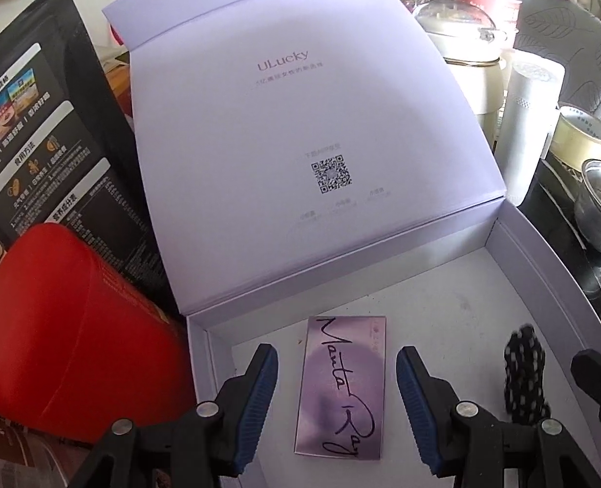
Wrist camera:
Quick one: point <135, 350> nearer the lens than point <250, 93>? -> Yep
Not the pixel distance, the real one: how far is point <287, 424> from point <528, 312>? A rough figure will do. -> 0.18 m
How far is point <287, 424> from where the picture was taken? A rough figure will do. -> 0.16 m
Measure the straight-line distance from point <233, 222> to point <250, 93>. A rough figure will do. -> 0.08 m
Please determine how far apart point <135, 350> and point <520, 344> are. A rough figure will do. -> 0.20 m
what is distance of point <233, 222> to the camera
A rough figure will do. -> 0.17 m
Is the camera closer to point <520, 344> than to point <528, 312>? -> Yep
